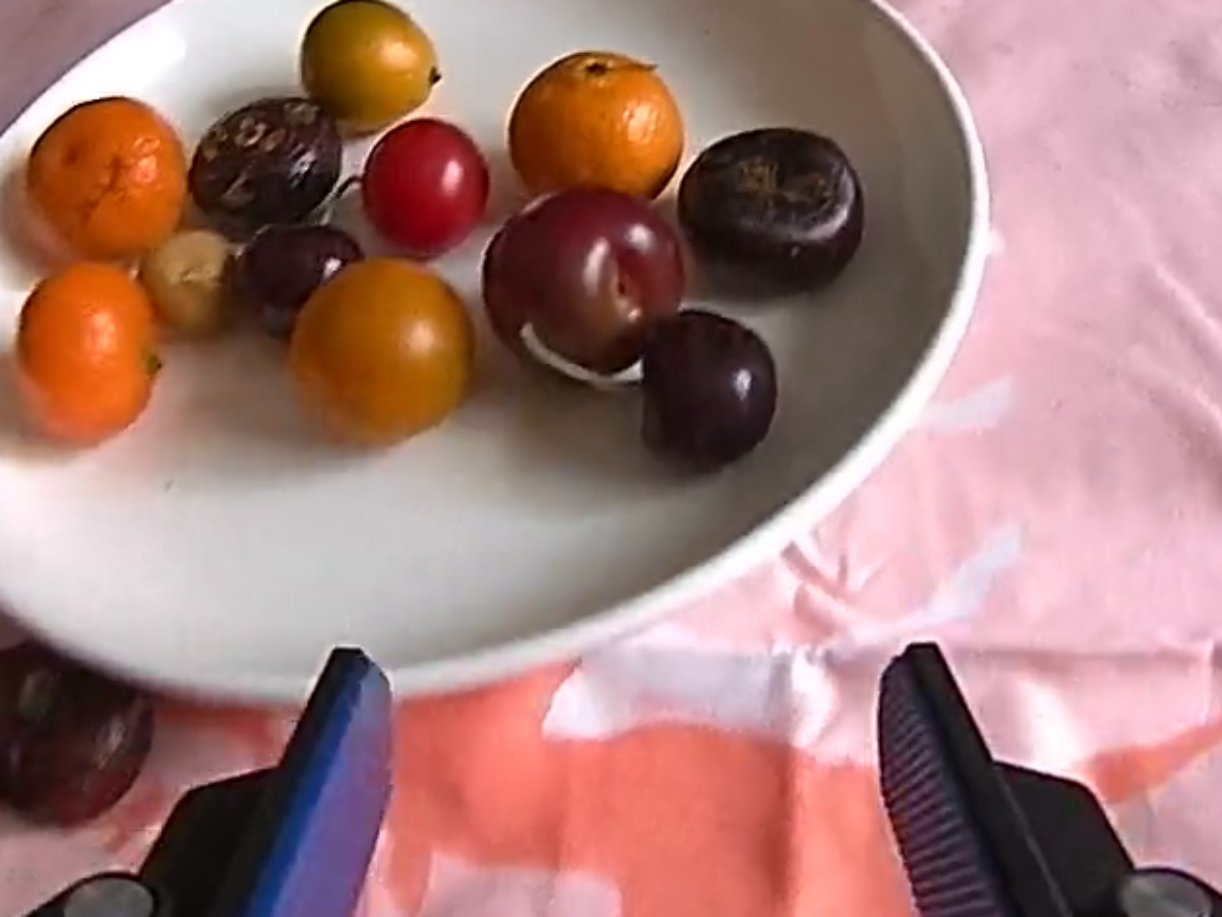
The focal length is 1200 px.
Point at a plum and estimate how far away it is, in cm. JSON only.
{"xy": [584, 281], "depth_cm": 23.0}
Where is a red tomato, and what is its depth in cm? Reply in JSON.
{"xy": [427, 183], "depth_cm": 26.8}
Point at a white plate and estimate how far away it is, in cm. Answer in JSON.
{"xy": [308, 559], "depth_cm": 23.0}
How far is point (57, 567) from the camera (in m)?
0.22
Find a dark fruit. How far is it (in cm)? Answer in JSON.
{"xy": [61, 727], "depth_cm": 19.6}
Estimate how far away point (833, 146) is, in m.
0.26
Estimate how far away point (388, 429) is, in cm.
23.2
